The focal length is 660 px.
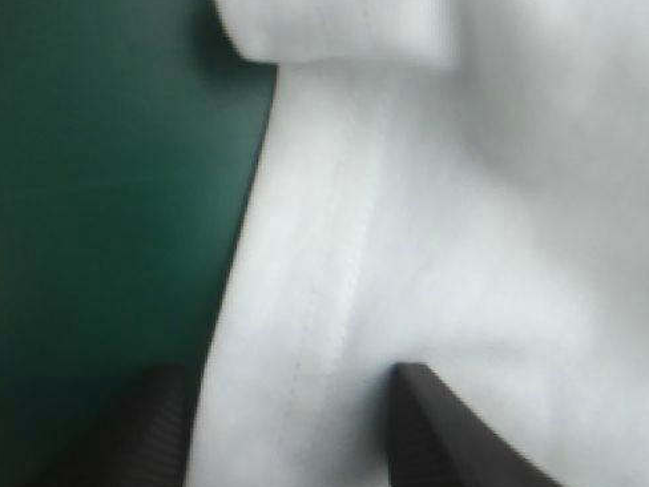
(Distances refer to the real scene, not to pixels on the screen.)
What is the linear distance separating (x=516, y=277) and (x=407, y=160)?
3.1 centimetres

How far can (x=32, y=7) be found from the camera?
0.101 m

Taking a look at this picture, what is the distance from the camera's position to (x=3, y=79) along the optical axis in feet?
0.333

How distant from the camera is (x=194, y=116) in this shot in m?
0.110

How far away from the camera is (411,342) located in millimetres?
120

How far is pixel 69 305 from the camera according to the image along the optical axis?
109 millimetres

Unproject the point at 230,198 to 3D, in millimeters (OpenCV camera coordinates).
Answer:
(-16, -8, 113)

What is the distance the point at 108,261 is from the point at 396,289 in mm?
51

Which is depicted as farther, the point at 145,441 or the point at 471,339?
the point at 471,339

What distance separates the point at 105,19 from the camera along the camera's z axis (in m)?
0.104

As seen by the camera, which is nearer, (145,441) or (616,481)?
(145,441)

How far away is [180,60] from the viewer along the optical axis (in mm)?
108

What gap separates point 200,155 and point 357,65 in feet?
0.102

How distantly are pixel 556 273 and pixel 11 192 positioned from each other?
99 millimetres

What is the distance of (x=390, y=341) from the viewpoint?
0.120 meters

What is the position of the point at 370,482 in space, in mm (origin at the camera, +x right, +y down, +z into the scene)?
(8, 45, 125)

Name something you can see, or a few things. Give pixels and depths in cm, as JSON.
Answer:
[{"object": "T-shirt", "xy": [305, 351], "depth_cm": 11.6}]
